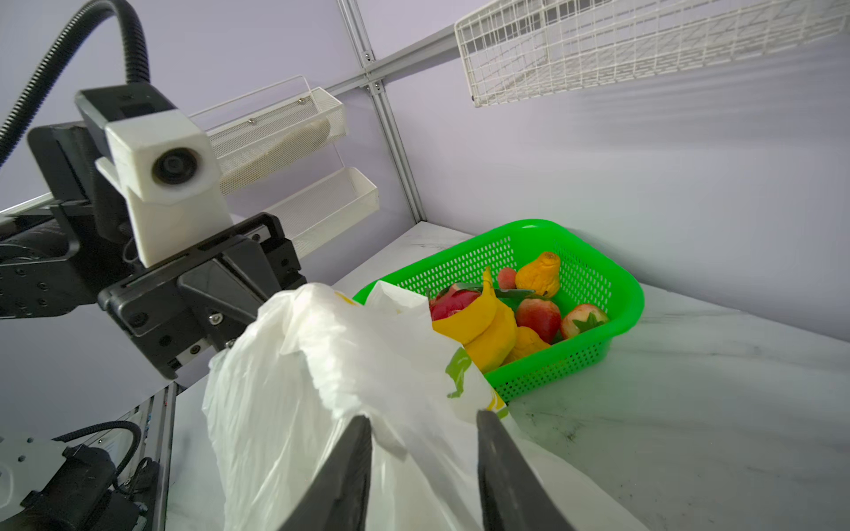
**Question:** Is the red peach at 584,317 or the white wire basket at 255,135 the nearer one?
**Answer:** The red peach

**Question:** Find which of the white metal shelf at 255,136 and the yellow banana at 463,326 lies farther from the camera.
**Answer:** The white metal shelf

